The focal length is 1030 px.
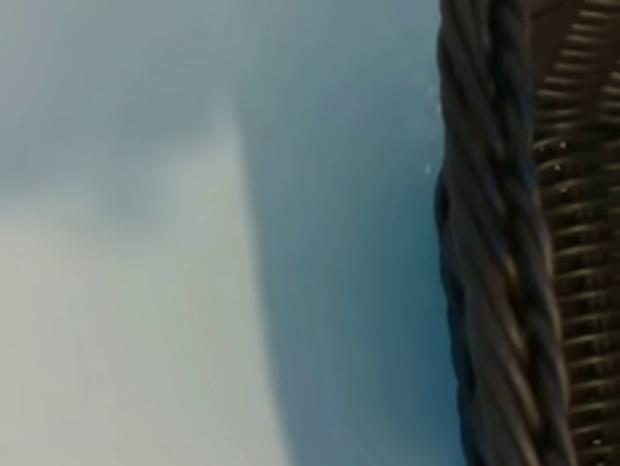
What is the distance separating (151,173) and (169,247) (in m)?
0.016

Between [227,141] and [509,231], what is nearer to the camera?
[509,231]

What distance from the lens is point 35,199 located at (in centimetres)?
20.9

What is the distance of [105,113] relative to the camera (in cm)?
21.3

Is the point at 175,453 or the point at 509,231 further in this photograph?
the point at 175,453

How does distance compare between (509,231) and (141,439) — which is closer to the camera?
(509,231)

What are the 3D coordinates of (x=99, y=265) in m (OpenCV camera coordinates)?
(-0.042, 0.006, 0.210)

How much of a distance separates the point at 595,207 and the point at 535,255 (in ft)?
0.244

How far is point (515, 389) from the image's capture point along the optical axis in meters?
0.152

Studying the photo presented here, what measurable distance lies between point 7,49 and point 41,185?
0.028 metres

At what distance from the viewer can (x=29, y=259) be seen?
20.7cm

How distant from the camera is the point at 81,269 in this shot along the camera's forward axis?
0.209 meters

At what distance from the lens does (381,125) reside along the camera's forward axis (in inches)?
8.90

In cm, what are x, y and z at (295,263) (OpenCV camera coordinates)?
(-0.3, 0.6, 21.9)

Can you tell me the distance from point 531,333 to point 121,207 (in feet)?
0.310

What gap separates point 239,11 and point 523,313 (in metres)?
0.102

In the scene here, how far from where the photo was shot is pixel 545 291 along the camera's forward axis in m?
0.154

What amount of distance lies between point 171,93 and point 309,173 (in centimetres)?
3.3

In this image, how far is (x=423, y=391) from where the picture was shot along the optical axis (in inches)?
8.75

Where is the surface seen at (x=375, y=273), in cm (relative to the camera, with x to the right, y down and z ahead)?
(1.4, 0.9, 22.2)

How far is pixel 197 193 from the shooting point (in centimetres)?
21.6
